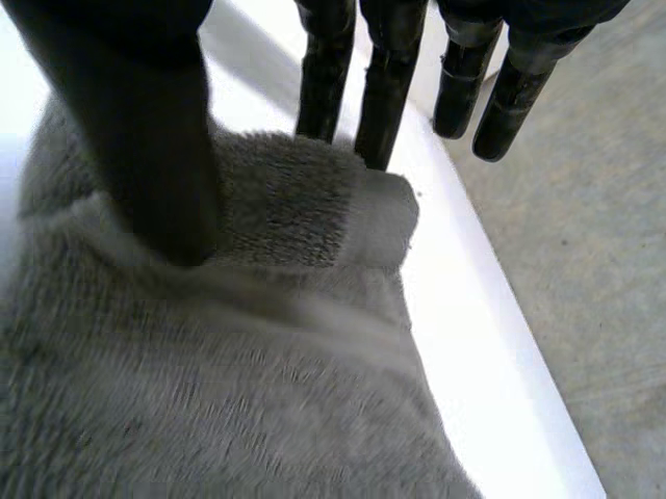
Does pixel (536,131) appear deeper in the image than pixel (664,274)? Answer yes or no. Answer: yes
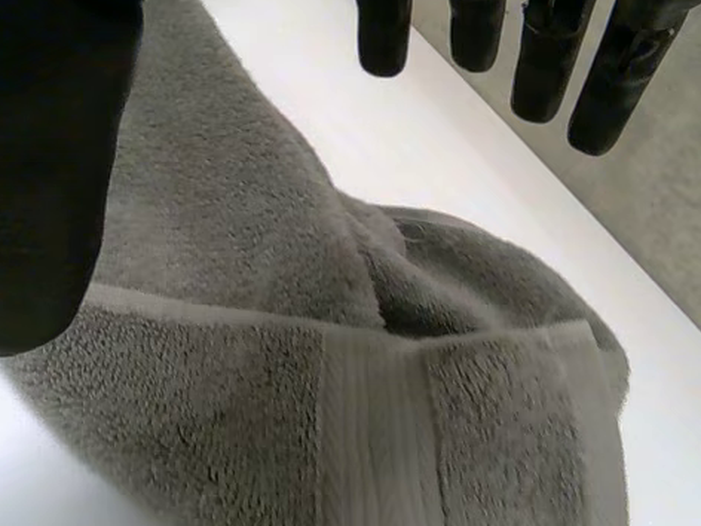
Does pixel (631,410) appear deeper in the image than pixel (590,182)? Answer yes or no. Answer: no
